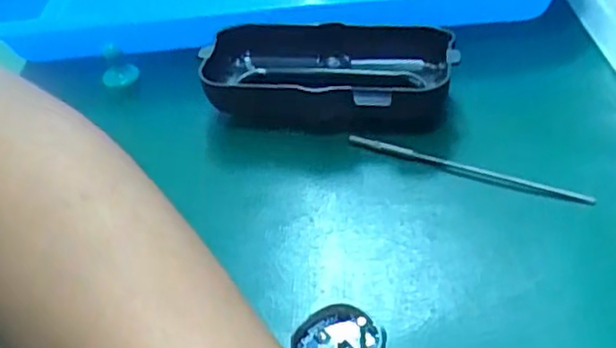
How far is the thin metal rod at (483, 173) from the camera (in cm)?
25.8
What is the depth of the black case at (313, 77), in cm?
29.6
